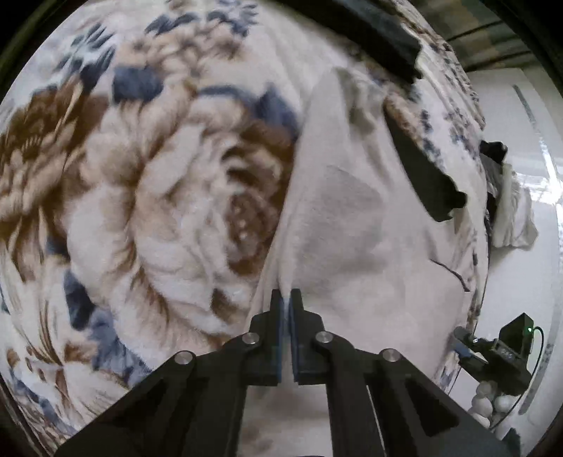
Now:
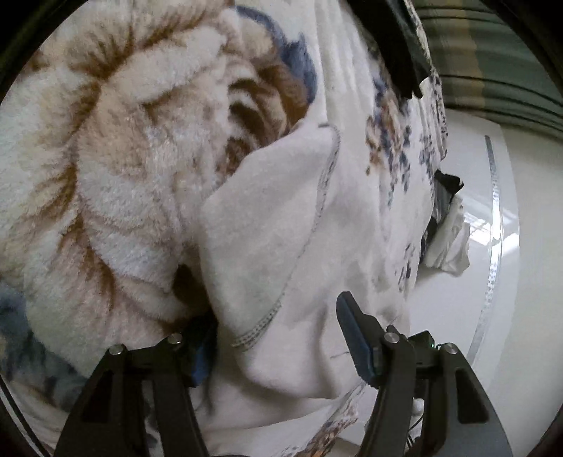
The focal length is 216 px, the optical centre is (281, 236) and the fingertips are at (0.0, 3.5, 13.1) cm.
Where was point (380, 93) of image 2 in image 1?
[377, 92]
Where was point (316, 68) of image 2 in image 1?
[293, 105]
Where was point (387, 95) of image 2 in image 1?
[387, 90]
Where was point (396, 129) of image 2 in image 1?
[410, 120]
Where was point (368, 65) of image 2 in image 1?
[354, 71]
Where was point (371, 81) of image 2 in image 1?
[360, 86]
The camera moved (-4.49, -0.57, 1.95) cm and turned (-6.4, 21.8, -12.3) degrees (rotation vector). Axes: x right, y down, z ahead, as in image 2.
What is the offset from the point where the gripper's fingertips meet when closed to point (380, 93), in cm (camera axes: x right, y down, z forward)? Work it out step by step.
Match in image 1: (377, 92)
Lens distortion: significant, but it mostly cancels in the depth
With the camera's turn undone = (377, 92) rotated by (6.4, -21.8, 12.3) degrees = (322, 89)
Shift in x = 322 − 380 = -58 px
Pixels from centre = 322 − 281 = 41 px
Depth = (focal length × move right − pixels from centre × move ahead) ÷ shift = (216 × (-4.49) − 41 × 1.95) ÷ (-58) = (-969.84 − 79.95) ÷ (-58) = -1049.79 ÷ (-58) = 18.1 cm
Right of the camera ≈ 10.9 cm
Down from the camera ≈ -15.7 cm
Offset = (right, down, depth) − fingertips = (10.9, -15.7, 18.1) − (0.0, 3.5, 13.1) = (10.9, -19.2, 5.0) cm
If I closed now, would that point be between the fingertips? no
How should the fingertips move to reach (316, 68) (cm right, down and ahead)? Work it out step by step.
Match in image 1: (293, 105)
Lens distortion: significant, but it mostly cancels in the depth
With the camera's turn undone = (293, 105) rotated by (6.4, -21.8, 12.3) degrees = (241, 62)
Shift in x = 241 − 316 = -75 px
Pixels from centre = 241 − 281 = -40 px
Depth = (focal length × move right − pixels from centre × move ahead) ÷ shift = (216 × (-4.49) − (-40) × 1.95) ÷ (-75) = (-969.84 − (-78)) ÷ (-75) = -891.84 ÷ (-75) = 11.9 cm
Right of the camera ≈ 2.5 cm
Down from the camera ≈ -12.1 cm
Offset = (right, down, depth) − fingertips = (2.5, -12.1, 11.9) − (0.0, 3.5, 13.1) = (2.5, -15.6, -1.2) cm
If I closed now, would that point be between the fingertips? no
